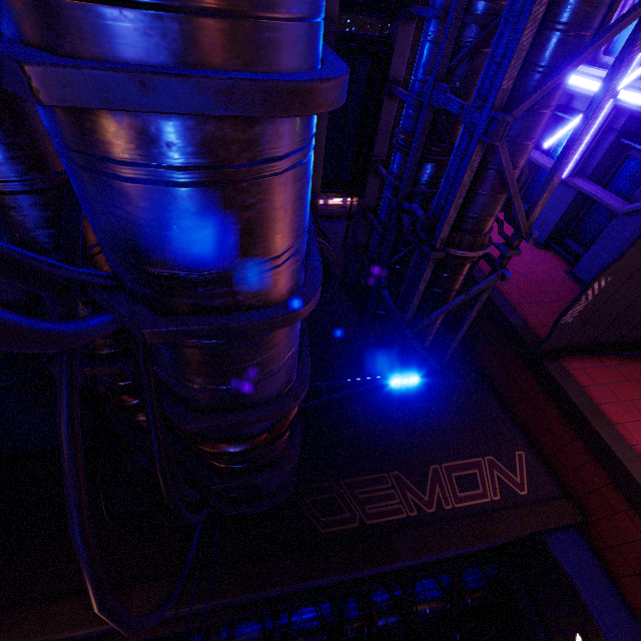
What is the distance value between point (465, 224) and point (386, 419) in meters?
5.49

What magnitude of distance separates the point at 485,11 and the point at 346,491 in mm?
10532

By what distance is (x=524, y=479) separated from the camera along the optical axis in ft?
26.7

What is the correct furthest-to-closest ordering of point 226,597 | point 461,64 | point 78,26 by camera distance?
point 461,64, point 226,597, point 78,26

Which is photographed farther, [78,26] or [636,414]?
[636,414]

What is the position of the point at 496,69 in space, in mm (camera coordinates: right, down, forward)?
(2896, -4134, 5281)

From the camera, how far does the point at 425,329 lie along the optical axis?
9164mm

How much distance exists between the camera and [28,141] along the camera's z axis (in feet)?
7.54

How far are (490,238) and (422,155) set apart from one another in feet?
9.11

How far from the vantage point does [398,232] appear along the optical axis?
9898 mm

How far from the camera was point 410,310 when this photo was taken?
8.27 metres

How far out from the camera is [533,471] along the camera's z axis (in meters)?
8.30

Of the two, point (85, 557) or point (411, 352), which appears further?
point (411, 352)

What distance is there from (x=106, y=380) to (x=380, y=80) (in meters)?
9.59

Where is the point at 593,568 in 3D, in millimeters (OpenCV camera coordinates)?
(6074, 5517, 7133)

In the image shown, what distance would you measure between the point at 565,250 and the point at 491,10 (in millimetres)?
8981

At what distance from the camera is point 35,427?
6805mm

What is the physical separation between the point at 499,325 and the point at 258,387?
8615mm

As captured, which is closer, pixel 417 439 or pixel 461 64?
pixel 461 64

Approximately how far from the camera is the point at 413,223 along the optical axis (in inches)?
378

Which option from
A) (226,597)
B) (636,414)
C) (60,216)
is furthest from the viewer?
(636,414)

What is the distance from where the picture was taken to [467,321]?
9023 millimetres

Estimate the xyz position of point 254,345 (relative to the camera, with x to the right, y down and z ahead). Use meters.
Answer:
(-0.60, 0.23, 2.95)
